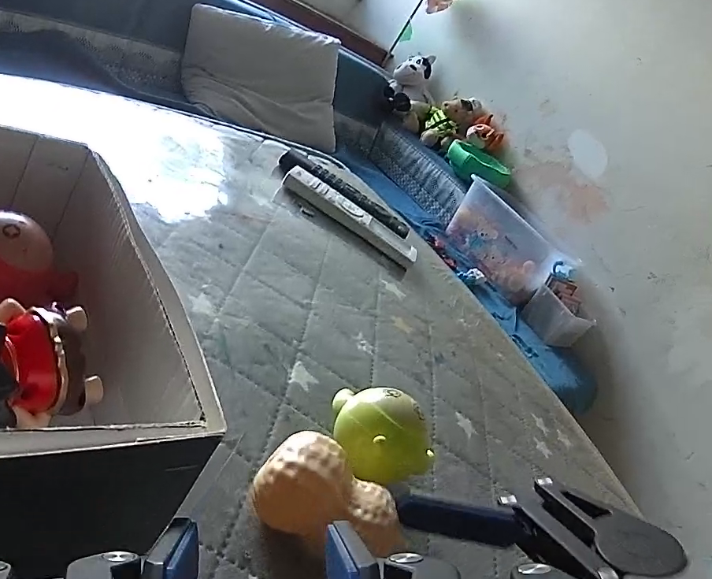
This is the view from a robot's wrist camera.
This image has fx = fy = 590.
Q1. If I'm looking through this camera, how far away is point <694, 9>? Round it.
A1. I'd estimate 1.8m.

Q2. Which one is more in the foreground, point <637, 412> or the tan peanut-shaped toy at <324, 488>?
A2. Going with the tan peanut-shaped toy at <324, 488>.

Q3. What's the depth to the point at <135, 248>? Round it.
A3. Its depth is about 0.2m.

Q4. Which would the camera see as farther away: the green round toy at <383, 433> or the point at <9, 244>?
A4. The green round toy, I'd say.

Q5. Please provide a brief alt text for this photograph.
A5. A robot gripper faces toys on a quilted surface, with an open box to the left and stuffed animals in the background.

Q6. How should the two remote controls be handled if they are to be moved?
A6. Grip each one gently by its sides so that no buttons are pressed.

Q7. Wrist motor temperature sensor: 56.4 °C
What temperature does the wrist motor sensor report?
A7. The wrist motor sensor reports a temperature of 56.4 °C.

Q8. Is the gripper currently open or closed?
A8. It appears open.

